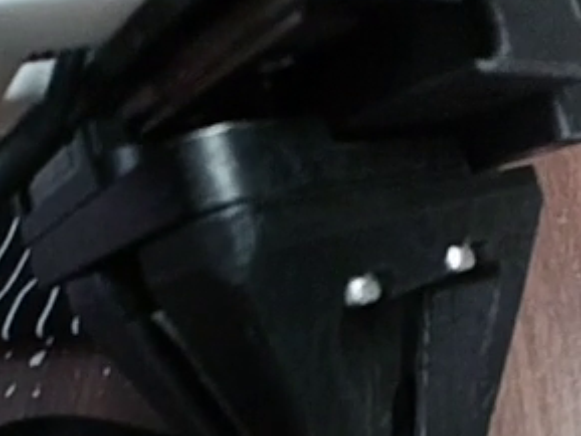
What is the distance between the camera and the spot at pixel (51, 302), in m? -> The depth is 0.18 meters.
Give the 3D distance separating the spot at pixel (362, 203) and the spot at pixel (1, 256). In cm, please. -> Roughly 16 centimeters.
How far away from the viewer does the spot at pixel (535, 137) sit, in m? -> Depth: 0.09 meters.
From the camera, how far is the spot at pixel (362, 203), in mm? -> Its depth is about 81 millimeters.
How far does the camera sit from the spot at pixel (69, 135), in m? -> The depth is 0.09 meters.
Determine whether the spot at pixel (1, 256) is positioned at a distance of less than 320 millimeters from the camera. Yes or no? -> Yes
